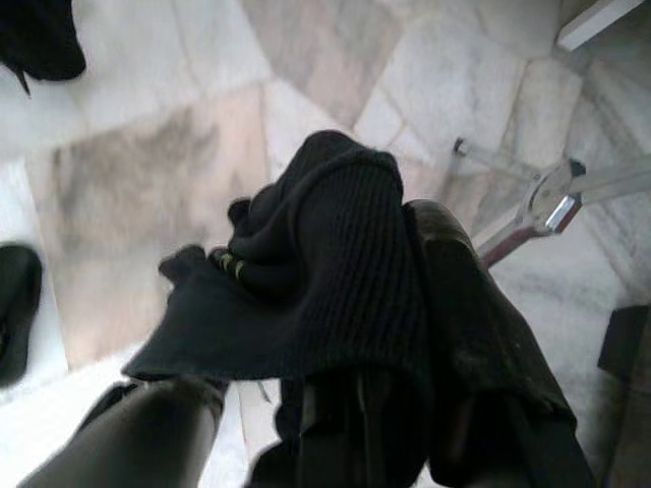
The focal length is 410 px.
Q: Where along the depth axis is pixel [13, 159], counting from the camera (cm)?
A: 57.7 centimetres
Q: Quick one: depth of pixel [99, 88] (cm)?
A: 61.2 centimetres
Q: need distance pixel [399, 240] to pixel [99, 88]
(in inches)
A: 27.0 inches
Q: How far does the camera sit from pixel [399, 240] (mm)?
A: 64 millimetres
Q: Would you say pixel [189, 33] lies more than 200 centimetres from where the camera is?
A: no
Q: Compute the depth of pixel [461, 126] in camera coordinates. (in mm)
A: 756 millimetres
